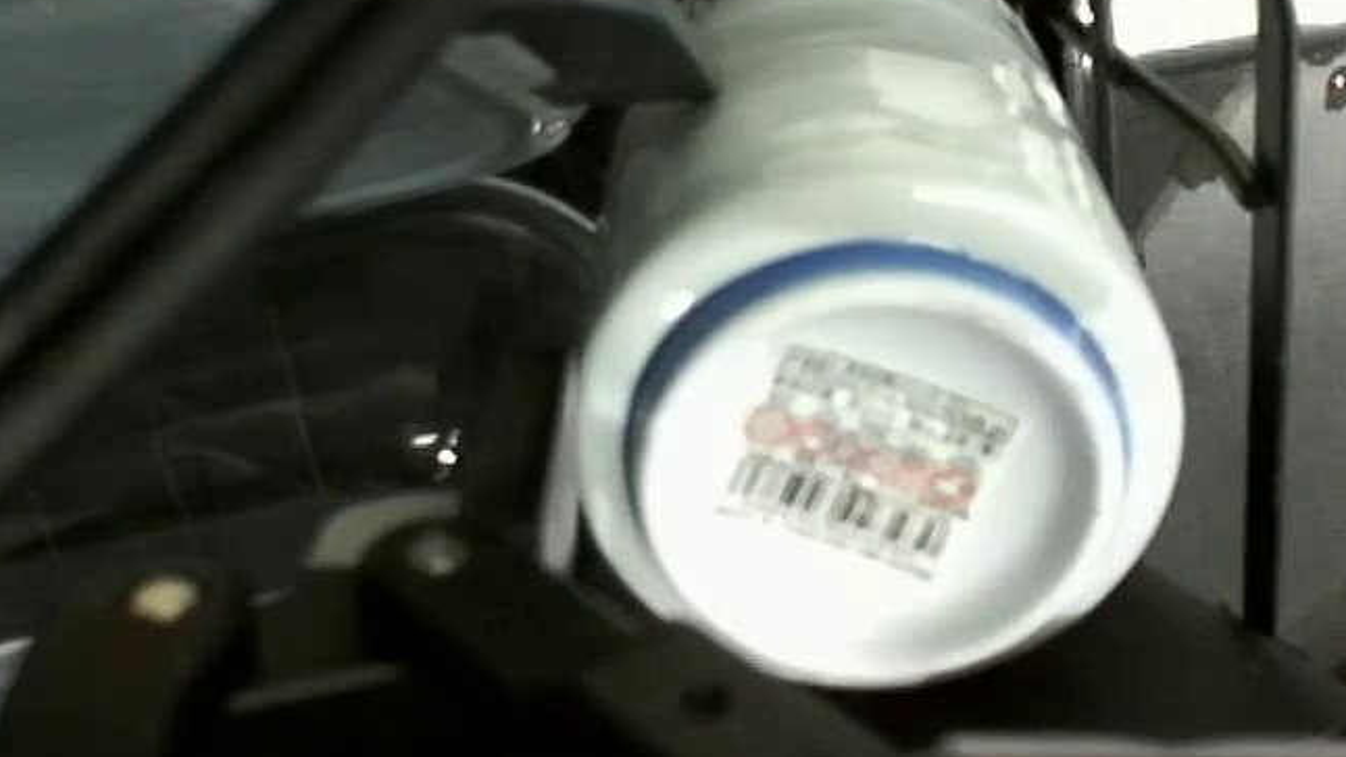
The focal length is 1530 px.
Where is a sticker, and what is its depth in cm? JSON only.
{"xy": [874, 447], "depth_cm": 17.1}
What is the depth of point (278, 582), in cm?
23.1
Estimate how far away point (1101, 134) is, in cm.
24.0
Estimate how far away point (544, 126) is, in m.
0.215
